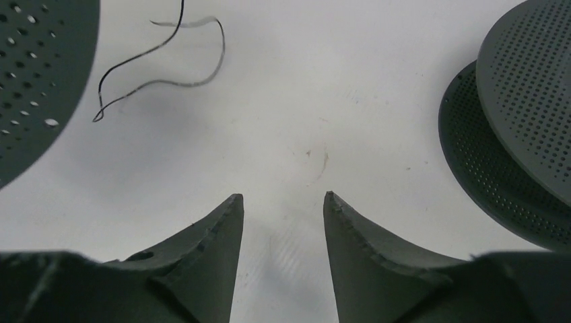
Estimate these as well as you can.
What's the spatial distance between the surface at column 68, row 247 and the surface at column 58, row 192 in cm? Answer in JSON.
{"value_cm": 5.3}
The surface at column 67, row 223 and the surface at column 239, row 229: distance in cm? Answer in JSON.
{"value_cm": 20.2}
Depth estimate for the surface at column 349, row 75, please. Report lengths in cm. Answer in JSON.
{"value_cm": 28.8}
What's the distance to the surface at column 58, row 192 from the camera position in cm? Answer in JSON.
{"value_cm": 25.7}
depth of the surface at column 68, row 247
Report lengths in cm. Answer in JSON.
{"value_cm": 23.8}
